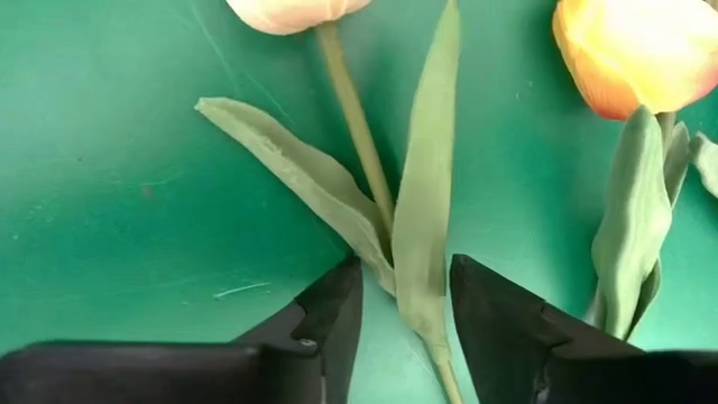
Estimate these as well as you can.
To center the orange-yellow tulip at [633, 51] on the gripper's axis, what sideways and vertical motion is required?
0.059 meters right; 0.061 meters up
